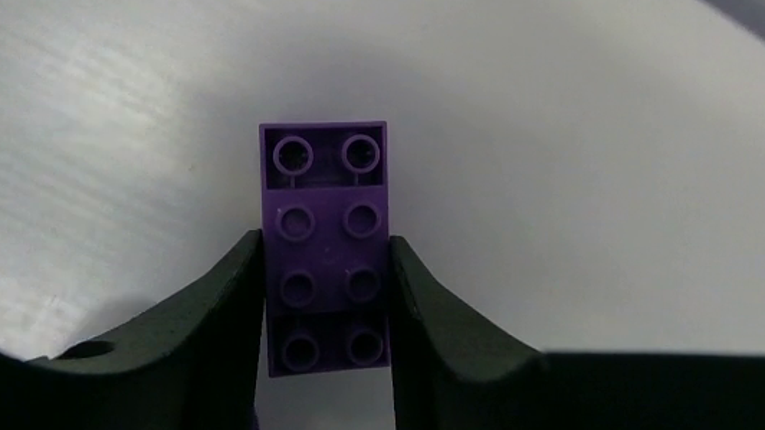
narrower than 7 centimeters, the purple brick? Yes
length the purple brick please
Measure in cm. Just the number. 6
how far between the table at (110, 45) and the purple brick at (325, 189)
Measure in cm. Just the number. 7
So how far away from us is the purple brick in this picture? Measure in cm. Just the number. 13
